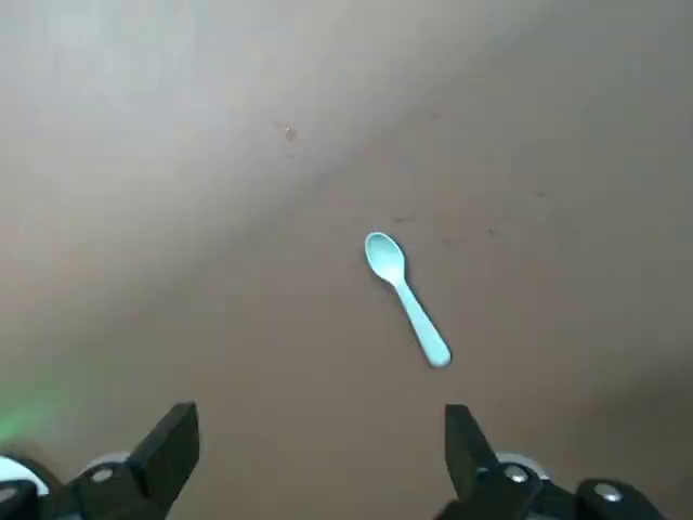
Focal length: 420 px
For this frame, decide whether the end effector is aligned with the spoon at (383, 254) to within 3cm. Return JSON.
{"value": false}

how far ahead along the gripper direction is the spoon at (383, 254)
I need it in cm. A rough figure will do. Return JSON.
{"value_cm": 27}

